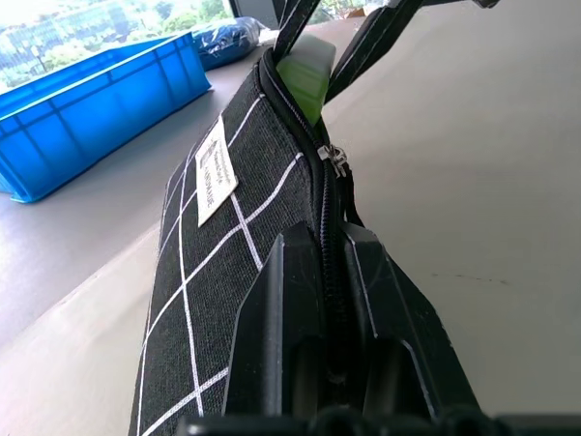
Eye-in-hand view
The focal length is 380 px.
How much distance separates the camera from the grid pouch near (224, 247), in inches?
It's about 5.4 inches away.
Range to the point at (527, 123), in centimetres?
The point at (527, 123) sits about 24.1 centimetres away.
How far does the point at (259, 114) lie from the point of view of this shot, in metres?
Around 0.148 metres.
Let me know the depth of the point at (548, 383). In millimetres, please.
Roughly 116 millimetres from the viewpoint.
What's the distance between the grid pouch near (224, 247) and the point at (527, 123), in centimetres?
About 21.7 centimetres apart.
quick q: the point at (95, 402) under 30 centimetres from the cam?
Yes.
